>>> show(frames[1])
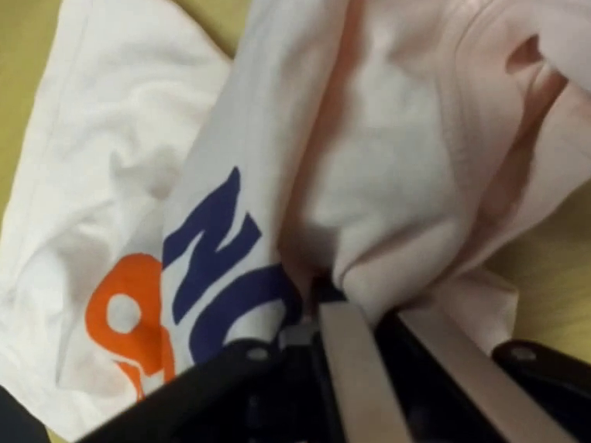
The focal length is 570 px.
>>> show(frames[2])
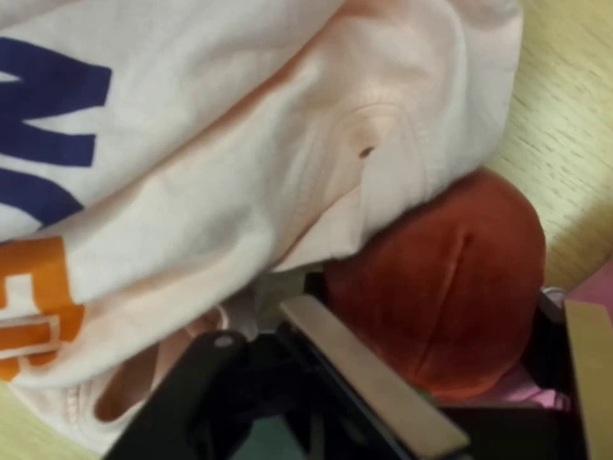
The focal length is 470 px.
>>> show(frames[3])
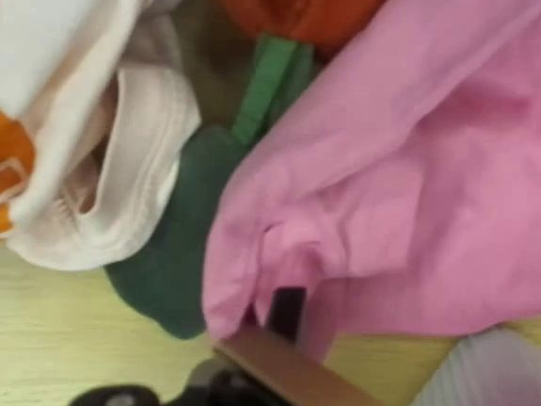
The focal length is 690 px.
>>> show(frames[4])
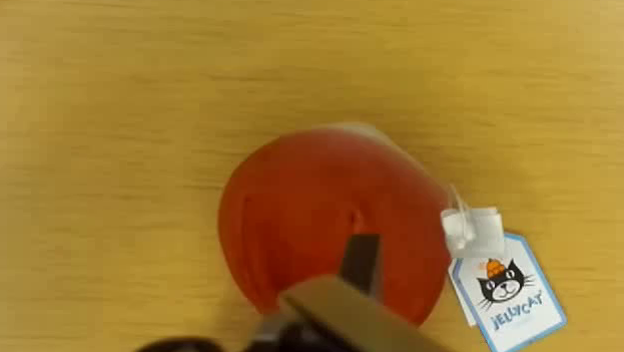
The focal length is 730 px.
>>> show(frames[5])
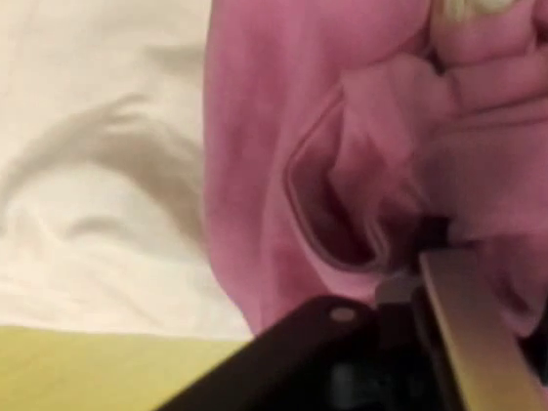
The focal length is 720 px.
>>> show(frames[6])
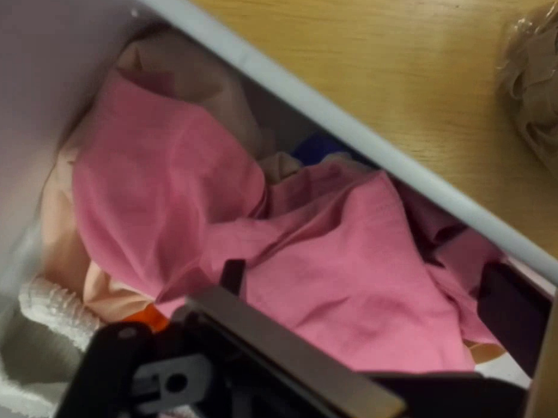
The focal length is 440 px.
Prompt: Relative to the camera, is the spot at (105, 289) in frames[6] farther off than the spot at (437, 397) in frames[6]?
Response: yep

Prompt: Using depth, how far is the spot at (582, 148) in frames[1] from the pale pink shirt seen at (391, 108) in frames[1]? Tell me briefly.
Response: ~4.3cm

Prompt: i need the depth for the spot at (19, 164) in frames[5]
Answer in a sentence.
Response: The depth is 38.2cm.

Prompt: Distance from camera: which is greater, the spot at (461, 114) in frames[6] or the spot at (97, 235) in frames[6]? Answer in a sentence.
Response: The spot at (461, 114) in frames[6] is farther.

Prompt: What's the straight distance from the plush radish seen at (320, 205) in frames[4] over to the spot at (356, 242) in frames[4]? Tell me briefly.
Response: approx 8.5cm

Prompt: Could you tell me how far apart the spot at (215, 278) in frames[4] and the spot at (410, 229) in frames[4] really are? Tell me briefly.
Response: About 9.8cm.

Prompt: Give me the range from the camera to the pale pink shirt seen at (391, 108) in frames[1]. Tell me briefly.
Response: 13.4cm or so.

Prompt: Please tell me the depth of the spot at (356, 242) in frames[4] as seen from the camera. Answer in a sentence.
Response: Its depth is about 15.0cm.

